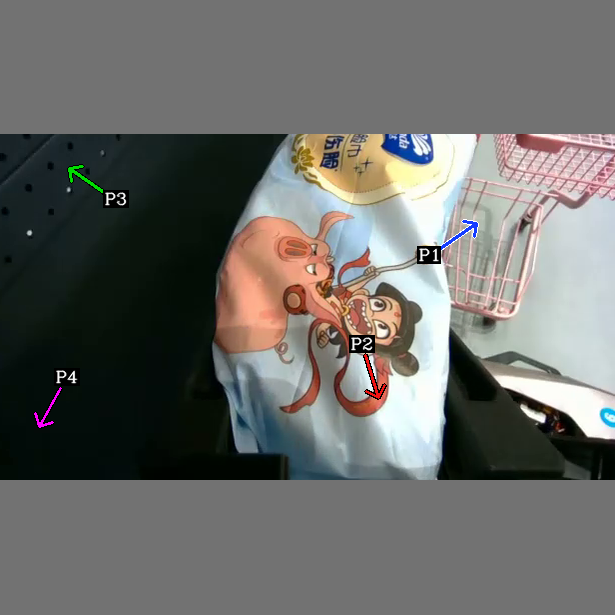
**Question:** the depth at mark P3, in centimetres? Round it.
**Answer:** 29 centimeters.

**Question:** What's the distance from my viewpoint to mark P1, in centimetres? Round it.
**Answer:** 122 centimeters.

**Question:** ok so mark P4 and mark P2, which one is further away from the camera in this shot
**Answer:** Mark P4.

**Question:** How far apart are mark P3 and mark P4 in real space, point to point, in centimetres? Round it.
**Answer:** 22 centimeters.

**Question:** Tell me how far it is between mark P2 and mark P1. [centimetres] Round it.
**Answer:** 134 centimeters.

